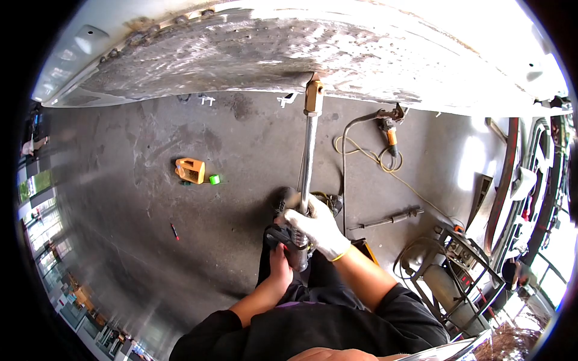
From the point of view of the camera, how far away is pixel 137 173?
1182mm

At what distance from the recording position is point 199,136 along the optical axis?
110.3 cm

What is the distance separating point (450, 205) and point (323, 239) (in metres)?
1.622

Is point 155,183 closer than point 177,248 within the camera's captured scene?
Yes

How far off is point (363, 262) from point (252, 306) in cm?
34.0

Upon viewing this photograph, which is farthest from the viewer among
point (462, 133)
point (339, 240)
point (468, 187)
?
point (468, 187)

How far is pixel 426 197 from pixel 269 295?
1.409 m

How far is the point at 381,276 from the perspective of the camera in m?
0.363

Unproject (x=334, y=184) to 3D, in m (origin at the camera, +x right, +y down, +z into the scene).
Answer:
(0.224, -0.006, 1.219)

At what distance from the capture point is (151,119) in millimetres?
1056

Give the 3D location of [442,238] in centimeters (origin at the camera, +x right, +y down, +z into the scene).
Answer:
(129.7, 48.4, 125.7)

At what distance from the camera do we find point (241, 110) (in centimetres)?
107.6

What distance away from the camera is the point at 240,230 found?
1.298 m

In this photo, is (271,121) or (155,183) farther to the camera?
(155,183)

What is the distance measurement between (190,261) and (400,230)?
184.2 centimetres

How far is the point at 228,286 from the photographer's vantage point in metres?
1.419

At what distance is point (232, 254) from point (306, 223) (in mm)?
1244

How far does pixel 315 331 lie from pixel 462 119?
1743 millimetres

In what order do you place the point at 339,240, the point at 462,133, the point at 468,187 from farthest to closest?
the point at 468,187 → the point at 462,133 → the point at 339,240

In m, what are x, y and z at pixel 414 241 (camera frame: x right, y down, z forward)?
(1.061, 0.517, 1.426)

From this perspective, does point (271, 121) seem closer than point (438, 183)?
Yes

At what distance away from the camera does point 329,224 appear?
0.386 meters

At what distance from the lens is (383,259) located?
4.796 ft
